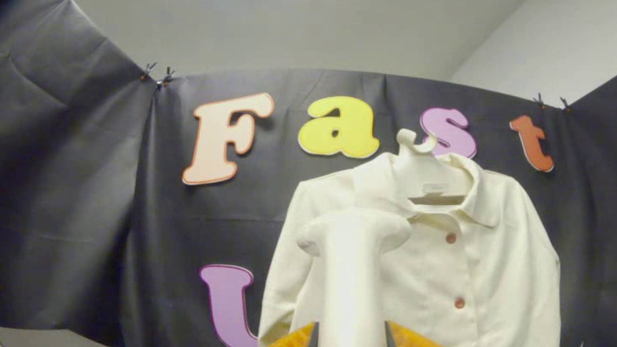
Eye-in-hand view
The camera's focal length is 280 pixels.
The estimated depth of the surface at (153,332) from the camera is 53.4 cm.
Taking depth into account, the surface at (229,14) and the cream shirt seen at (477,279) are 227.4 cm apart.
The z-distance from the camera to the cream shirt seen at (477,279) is 28.4 cm.
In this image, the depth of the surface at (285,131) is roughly 82.7 cm.
